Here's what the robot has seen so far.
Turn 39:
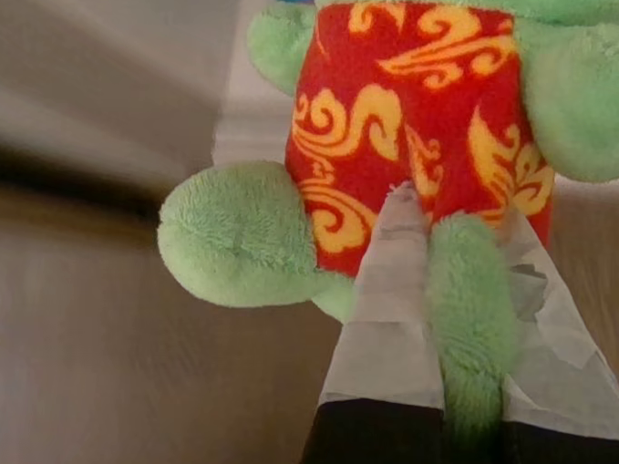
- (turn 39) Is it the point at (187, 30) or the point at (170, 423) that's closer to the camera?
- the point at (187, 30)
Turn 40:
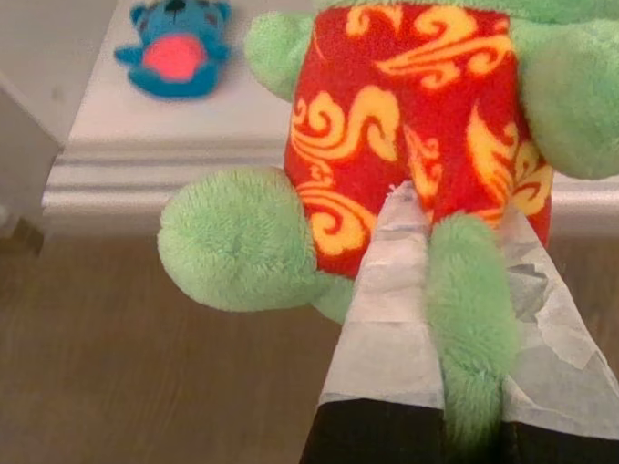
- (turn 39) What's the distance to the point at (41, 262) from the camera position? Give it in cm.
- 115.3 cm
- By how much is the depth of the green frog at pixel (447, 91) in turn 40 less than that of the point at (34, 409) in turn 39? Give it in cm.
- 98.0 cm
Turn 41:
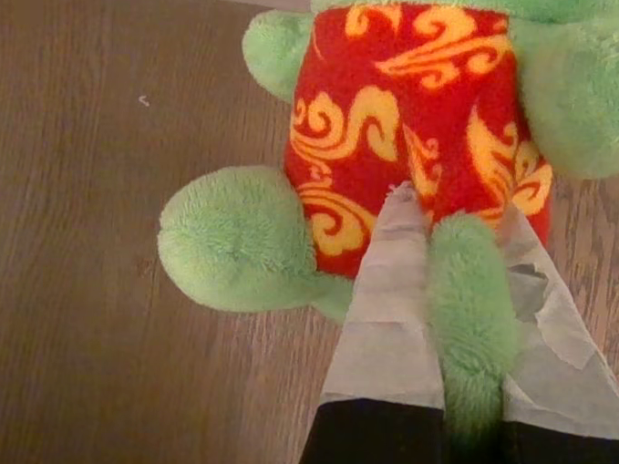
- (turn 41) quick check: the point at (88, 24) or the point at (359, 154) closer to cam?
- the point at (359, 154)
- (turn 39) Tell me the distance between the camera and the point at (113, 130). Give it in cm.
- 78.0 cm
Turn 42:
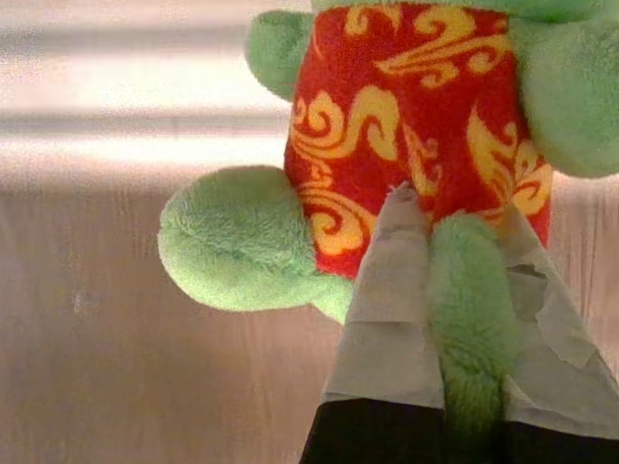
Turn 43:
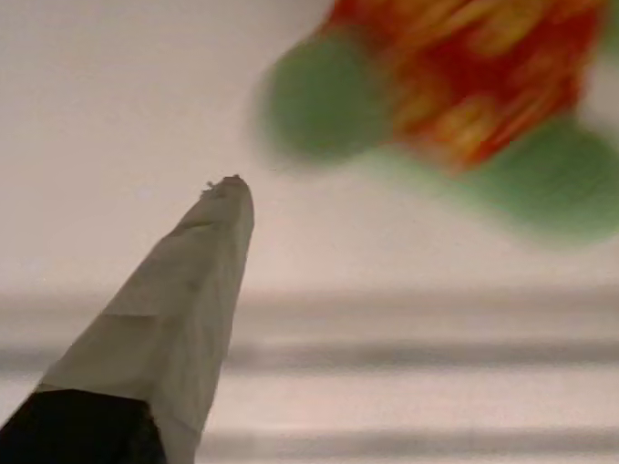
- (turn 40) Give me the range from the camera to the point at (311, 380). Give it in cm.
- 73.8 cm
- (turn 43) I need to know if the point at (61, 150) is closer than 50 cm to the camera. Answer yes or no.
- yes
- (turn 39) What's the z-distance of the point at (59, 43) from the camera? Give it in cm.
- 69.7 cm
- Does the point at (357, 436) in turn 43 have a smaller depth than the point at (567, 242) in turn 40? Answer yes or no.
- yes
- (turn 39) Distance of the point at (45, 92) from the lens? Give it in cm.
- 68.4 cm
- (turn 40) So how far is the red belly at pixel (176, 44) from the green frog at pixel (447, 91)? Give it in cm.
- 75.8 cm
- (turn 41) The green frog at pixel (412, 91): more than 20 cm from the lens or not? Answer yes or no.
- no
